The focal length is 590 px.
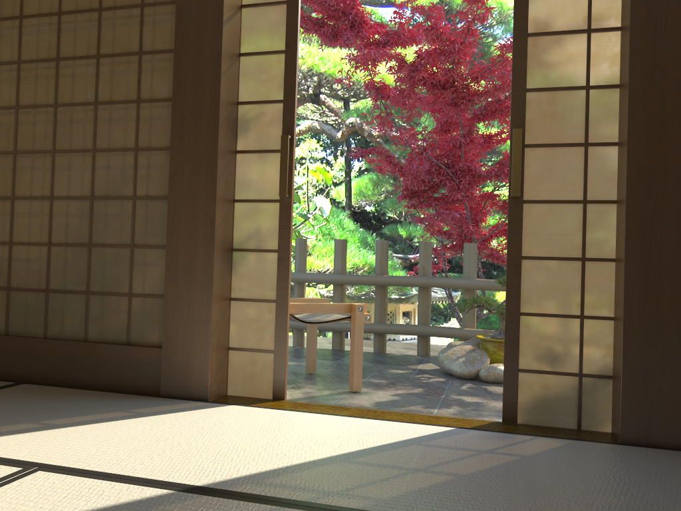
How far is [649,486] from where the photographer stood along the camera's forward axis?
184 cm

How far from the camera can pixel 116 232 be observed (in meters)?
3.06

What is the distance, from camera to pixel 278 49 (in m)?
2.97

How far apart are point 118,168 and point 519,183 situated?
78.7 inches

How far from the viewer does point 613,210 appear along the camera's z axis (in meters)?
2.53

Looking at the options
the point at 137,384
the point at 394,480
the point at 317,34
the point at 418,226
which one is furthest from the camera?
the point at 418,226

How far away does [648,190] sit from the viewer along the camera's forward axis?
2315 millimetres

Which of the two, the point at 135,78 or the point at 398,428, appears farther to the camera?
the point at 135,78

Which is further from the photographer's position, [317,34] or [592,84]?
[317,34]

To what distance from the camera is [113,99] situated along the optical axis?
10.1ft

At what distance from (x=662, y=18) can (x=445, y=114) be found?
3.66 meters

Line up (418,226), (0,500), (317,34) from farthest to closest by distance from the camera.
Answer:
1. (418,226)
2. (317,34)
3. (0,500)

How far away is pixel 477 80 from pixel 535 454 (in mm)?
3777

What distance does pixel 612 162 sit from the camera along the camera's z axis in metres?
2.54

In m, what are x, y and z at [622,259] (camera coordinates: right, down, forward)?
(1.13, 0.01, 2.37)

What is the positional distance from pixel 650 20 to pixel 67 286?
2995 millimetres

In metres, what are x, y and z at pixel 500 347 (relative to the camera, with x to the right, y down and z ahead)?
(1.19, 0.68, 4.38)

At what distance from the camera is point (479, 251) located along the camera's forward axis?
5.85 m

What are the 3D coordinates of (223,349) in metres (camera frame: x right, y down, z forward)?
(-0.58, 0.47, 2.92)

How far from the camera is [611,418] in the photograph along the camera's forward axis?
8.24 feet

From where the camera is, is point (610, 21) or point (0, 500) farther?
point (610, 21)

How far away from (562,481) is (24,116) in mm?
3161

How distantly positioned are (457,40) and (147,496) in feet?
14.3
